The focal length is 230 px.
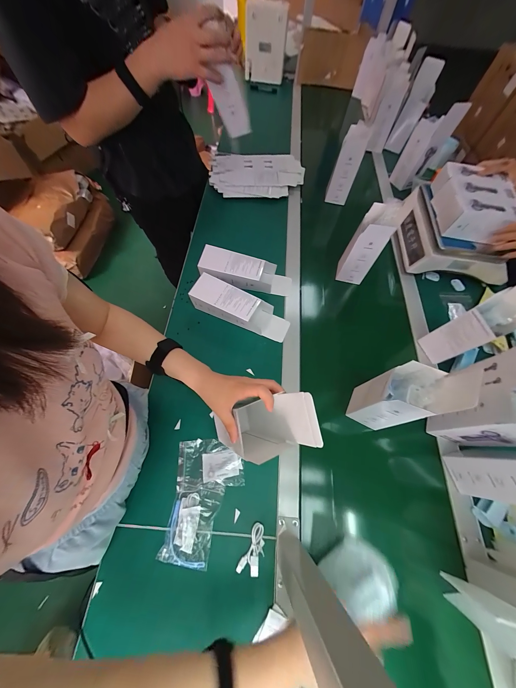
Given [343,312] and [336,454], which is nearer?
[336,454]

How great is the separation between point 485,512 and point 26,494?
678 millimetres

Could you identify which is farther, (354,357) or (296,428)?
(354,357)

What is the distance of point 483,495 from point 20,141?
8.365 ft

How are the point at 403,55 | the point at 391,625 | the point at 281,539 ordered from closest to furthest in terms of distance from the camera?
the point at 391,625
the point at 281,539
the point at 403,55

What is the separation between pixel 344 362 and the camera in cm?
110.7

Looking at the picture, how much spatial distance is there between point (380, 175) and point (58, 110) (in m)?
1.025

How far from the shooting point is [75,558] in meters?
0.340

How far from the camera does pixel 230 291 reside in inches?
22.14

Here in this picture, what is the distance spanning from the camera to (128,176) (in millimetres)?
664

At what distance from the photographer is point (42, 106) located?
0.494m

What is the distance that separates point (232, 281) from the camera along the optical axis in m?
0.612

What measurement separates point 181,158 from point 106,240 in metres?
1.471

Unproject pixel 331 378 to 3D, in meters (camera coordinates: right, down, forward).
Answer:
(0.357, 0.167, 1.140)

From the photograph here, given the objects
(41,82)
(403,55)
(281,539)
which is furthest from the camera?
(403,55)

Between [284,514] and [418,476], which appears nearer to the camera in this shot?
[284,514]

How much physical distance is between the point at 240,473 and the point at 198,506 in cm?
9.3

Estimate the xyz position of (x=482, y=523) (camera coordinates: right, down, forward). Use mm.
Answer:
(426, 342, 445)

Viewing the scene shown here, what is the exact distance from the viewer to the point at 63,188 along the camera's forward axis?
1.404 meters

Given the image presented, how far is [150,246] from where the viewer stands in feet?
5.913

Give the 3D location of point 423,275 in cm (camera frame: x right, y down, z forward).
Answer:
(49.3, -20.5, 69.5)

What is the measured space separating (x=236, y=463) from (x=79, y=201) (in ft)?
5.935

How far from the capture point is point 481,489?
418mm
